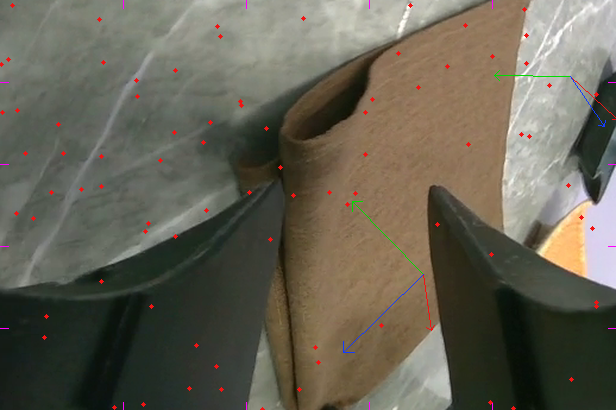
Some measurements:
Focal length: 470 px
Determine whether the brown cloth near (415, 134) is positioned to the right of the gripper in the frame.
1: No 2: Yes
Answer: 2: Yes
